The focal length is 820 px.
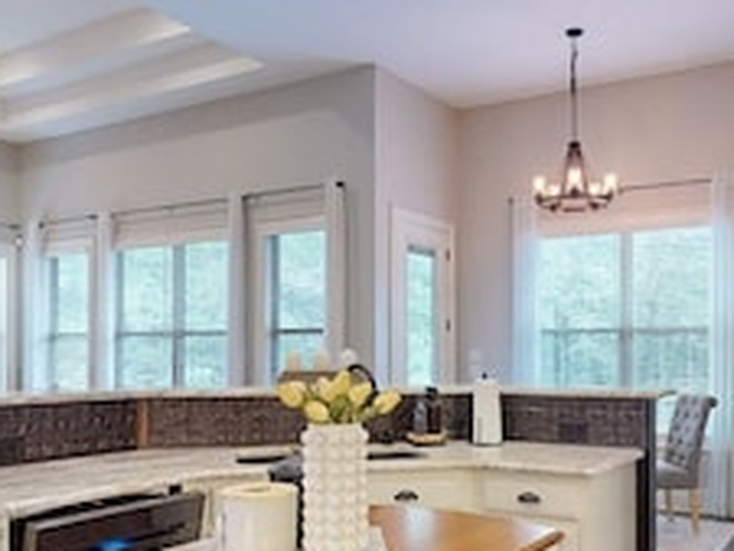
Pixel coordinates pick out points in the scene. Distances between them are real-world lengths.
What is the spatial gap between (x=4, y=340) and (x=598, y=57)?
5.98 m

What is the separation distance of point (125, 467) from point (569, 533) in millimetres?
1667

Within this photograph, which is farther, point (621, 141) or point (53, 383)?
point (53, 383)

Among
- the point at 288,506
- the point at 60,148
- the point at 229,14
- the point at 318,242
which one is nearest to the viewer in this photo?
the point at 288,506

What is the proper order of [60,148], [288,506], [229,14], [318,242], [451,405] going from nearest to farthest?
1. [288,506]
2. [451,405]
3. [229,14]
4. [318,242]
5. [60,148]

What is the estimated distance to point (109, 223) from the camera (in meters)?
7.68

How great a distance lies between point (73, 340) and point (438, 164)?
383cm

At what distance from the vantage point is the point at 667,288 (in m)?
6.47

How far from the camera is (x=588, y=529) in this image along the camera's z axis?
112 inches

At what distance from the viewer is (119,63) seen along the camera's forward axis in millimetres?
6774

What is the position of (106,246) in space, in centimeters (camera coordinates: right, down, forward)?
(-232, -23, 768)

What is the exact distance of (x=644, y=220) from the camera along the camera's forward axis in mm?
6561

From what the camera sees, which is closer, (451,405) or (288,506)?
(288,506)

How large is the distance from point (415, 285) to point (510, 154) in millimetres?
1439

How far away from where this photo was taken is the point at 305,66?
6.37m

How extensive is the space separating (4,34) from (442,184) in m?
3.56

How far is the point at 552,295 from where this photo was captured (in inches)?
273

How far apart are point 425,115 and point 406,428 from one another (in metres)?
3.86

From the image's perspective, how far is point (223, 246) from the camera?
279 inches

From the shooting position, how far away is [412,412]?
3731 millimetres

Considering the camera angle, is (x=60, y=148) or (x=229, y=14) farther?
(x=60, y=148)

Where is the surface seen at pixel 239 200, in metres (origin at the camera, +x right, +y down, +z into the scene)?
(-1.00, -0.58, 6.85)

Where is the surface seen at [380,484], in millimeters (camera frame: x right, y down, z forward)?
(59, 796, 3047)
